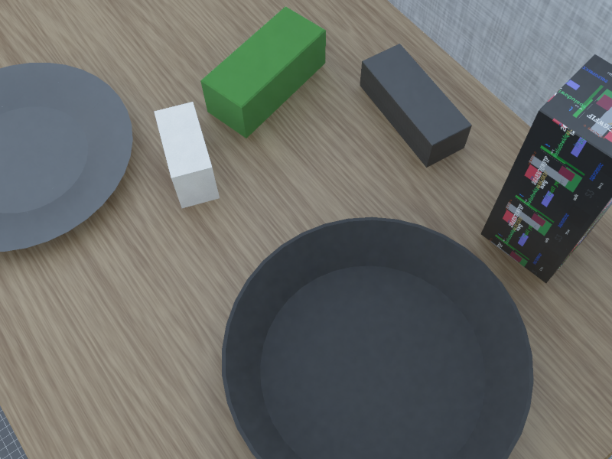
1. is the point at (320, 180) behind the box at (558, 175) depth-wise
yes
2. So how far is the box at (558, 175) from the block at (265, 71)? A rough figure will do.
30 centimetres
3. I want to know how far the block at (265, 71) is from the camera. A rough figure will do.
64 centimetres
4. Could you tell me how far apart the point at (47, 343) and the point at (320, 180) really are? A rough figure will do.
29 centimetres
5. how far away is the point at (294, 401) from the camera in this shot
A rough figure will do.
54 centimetres
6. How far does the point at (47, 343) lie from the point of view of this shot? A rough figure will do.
57 centimetres
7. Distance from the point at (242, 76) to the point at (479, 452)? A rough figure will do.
39 centimetres
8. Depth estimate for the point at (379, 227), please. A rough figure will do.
58 centimetres
